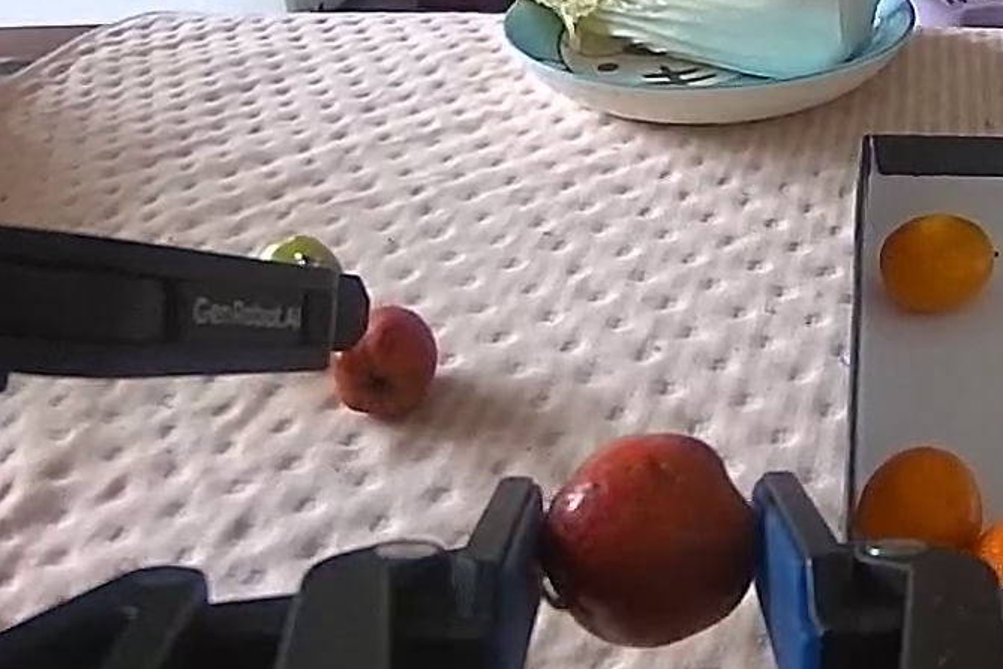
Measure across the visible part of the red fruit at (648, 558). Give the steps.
Actual size ~ 2.6 cm
Edge pixels: (648, 434), (648, 648)
Size in the image = 648 - 434 = 214 px
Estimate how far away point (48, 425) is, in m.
0.337
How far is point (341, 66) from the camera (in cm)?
59.9
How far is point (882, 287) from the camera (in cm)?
37.4
